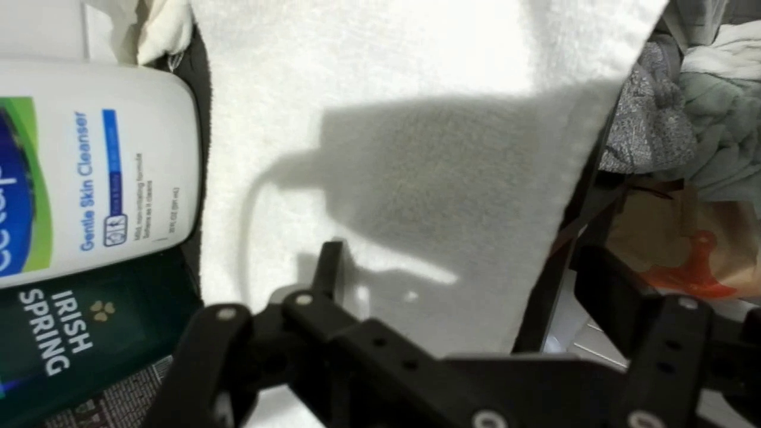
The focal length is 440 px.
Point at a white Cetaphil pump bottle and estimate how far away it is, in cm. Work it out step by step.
Pixel: (101, 147)
Edges: (100, 65), (100, 266)
Size in pixels = 266 - 65 = 201 px
Actual size ≈ 9.9 cm
Depth = focal length · actual size / size in pixels = 440 · 9.9 / 201 = 21.7 cm
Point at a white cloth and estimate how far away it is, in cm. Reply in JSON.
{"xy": [728, 60], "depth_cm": 76.2}
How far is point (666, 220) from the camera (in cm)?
64.5
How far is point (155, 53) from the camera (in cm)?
23.1
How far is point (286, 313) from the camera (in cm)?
11.1
